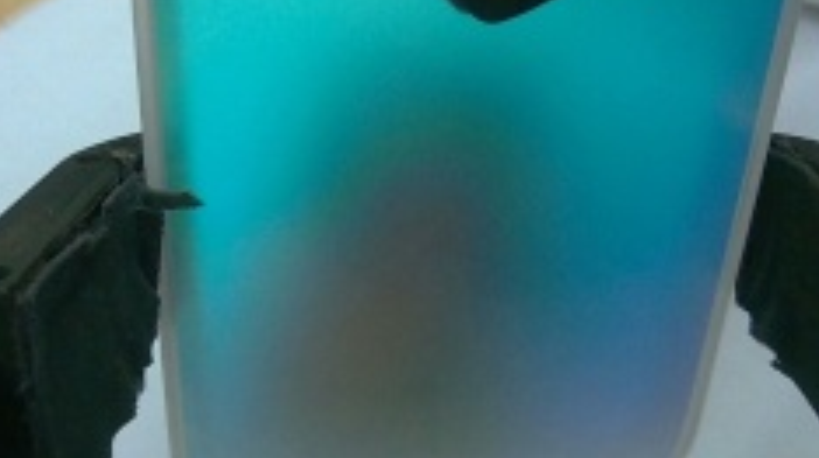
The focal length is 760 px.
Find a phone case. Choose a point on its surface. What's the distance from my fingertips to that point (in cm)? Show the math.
Where the fingertips would meet: pixel (457, 198), depth ≈ 11.2 cm
Phone case: pixel (453, 253), depth ≈ 8.9 cm
Forward = object depth − fingertip depth = 8.9 − 11.2 = -2.3 cm
Right of the fingertips ≈ -0.3 cm
Down from the fingertips ≈ 0.5 cm
Distance = √(forward² + right² + down²) = √((-2.3)² + (-0.3)² + 0.5²) = 2.4 cm
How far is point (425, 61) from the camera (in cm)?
8.1
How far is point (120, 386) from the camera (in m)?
0.081
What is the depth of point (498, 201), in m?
0.087
